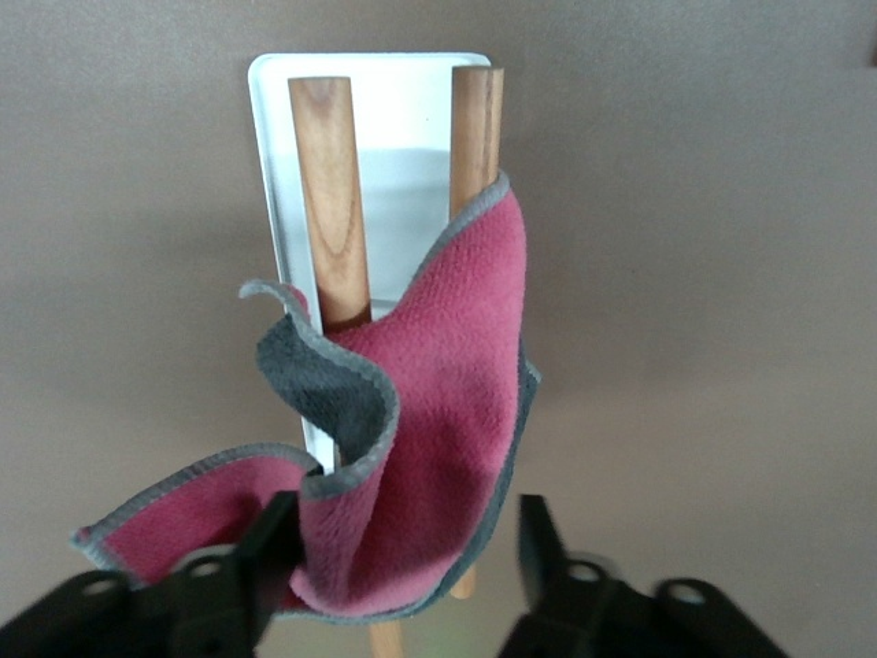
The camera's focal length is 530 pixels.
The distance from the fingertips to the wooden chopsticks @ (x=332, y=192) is 10 cm.
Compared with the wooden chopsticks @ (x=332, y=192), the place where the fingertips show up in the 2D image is lower.
